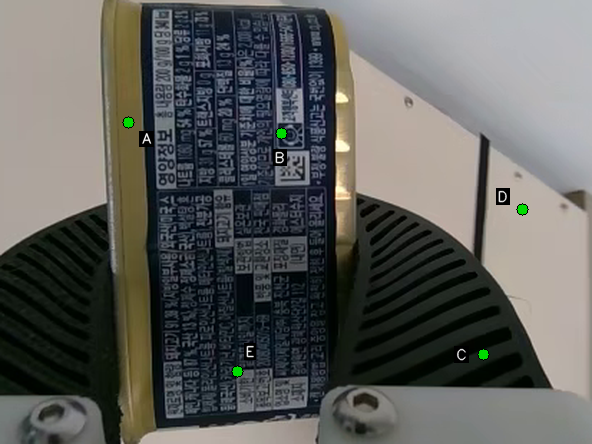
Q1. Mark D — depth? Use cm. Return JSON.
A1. {"result_cm": 87.7}

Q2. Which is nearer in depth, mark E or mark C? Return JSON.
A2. {"result": "mark C"}

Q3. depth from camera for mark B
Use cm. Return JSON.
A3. {"result_cm": 10.4}

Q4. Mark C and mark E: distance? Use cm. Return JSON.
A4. {"result_cm": 4.6}

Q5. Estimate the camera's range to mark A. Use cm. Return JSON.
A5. {"result_cm": 9.9}

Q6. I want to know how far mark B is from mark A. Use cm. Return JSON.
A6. {"result_cm": 2.8}

